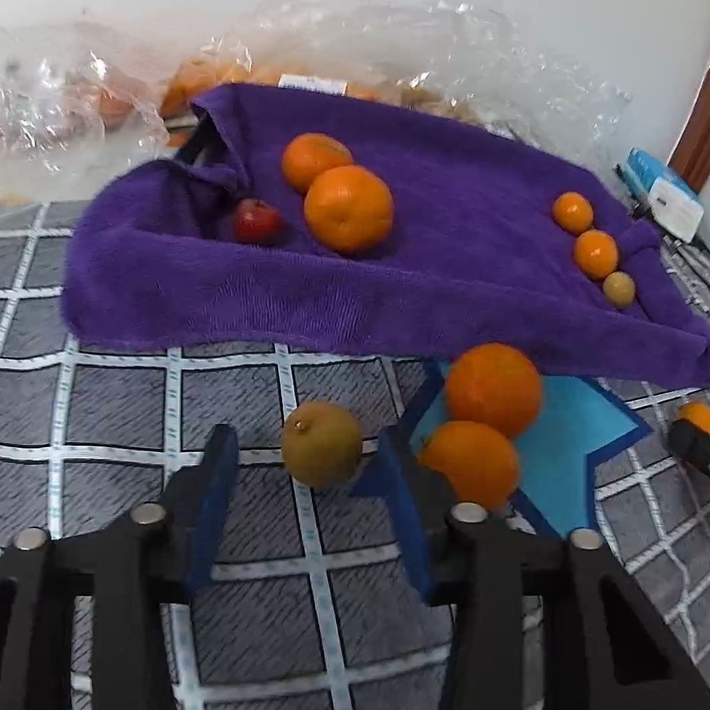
- With fingers that open to 2 in, is the small brown-green fruit located at column 322, row 435 too wide for the gripper to close around it? (Y/N)
- N
- What horizontal direction, left or right, takes the purple towel located at column 473, row 265 to the small brown-green fruit located at column 322, row 435 in this picture?
- left
- In camera-relative terms, what left/right, up/down and forward/back movement carries the purple towel located at column 473, row 265 to the position of the small red fruit located at column 256, row 223?
- left 4.5 in / up 0.5 in / back 1.1 in
- For the small red fruit located at column 256, row 223 to reach the small brown-green fruit located at column 322, row 435, which depth direction relative to the camera is needed: farther or closer?
- closer
- If the robot picked up the small brown-green fruit located at column 322, row 435 and carried it over to the small red fruit located at column 256, row 223, would it move up or down in the image?
- up
